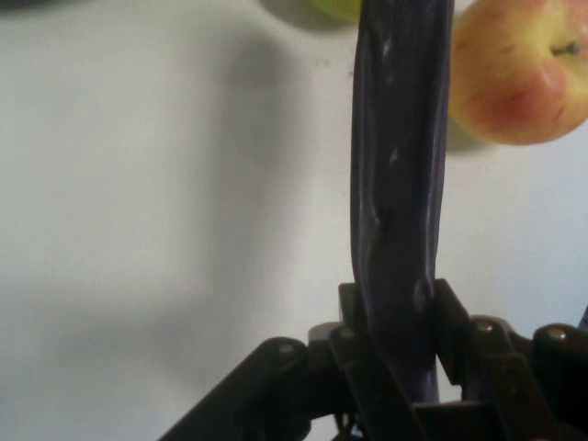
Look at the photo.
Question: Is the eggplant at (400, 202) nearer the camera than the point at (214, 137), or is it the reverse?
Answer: the eggplant at (400, 202)

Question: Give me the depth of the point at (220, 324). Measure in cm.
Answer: about 28.7 centimeters

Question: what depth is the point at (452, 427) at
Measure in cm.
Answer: about 10.6 centimeters

